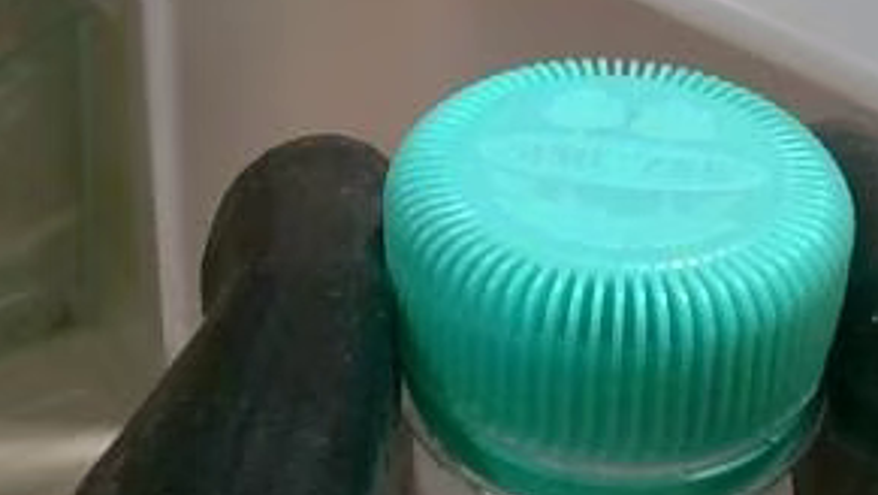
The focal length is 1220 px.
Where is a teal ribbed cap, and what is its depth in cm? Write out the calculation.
Pixel: (620, 236)
Opposite edges: (396, 291), (843, 291)
Size in the image = 843 - 396 = 447 px
Actual size ≈ 2.7 cm
Distance = focal length · actual size / size in the image = 1220 · 2.7 / 447 = 7.4 cm
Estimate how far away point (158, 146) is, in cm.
28.8
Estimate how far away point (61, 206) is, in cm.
54.1
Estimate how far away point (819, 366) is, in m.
0.075
